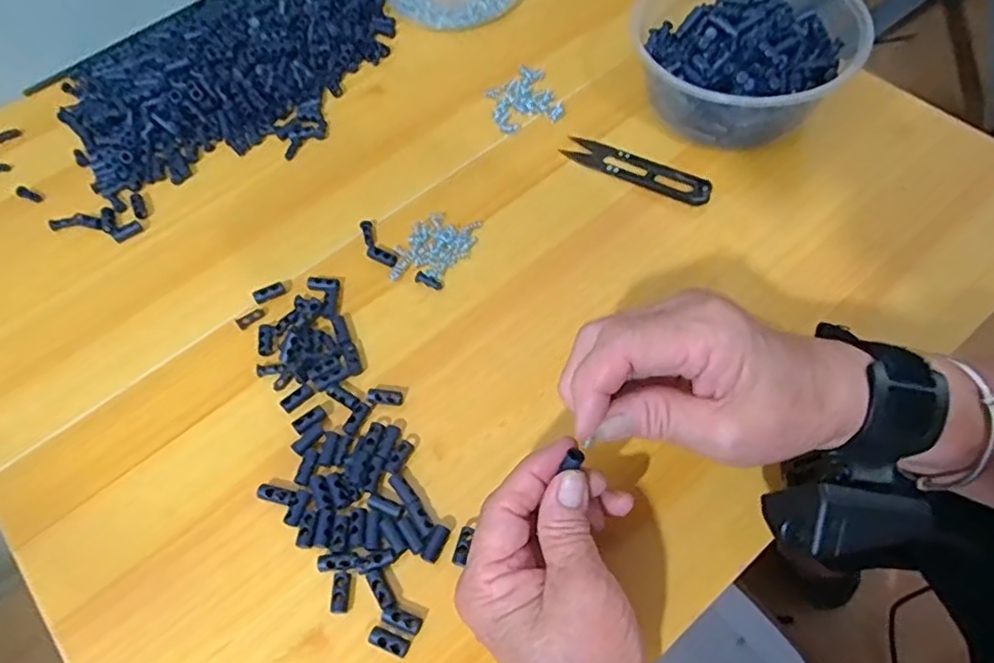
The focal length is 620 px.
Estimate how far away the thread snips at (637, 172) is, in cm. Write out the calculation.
Opposite edges: (566, 148), (710, 199)
Actual size ~ 9.9 cm
Size in the image = sqrt((710 - 566)**2 + (199 - 148)**2) = 153 px
Depth = focal length * actual size / size in the image = 620 * 9.9 / 153 = 40.1 cm
